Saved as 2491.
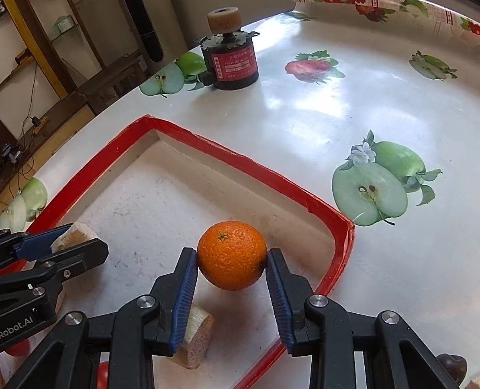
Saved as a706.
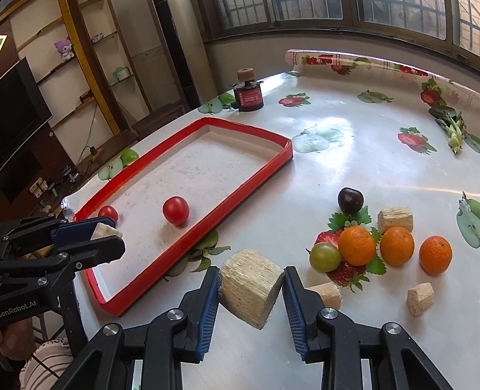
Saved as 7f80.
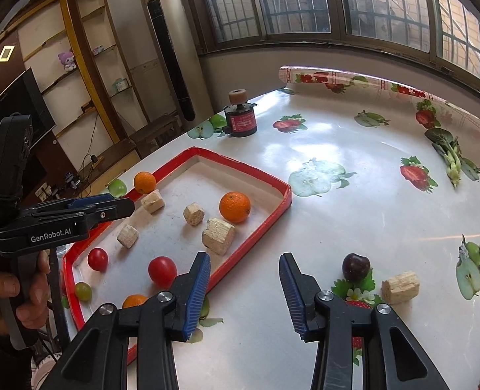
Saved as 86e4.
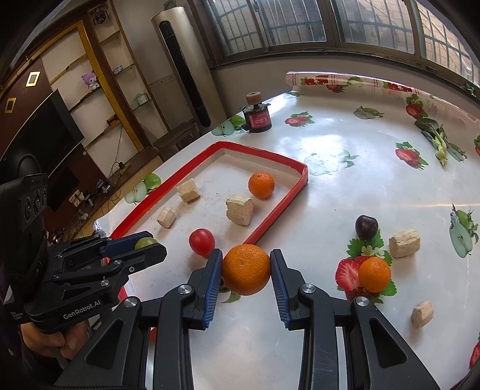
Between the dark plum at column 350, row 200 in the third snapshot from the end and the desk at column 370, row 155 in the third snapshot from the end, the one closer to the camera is the dark plum.
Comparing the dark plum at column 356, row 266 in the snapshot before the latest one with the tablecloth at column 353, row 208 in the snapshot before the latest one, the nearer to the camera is the dark plum.
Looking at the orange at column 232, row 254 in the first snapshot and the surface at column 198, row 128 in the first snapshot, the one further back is the surface at column 198, row 128 in the first snapshot.
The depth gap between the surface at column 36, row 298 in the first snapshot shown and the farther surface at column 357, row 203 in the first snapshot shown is 3.3 inches.
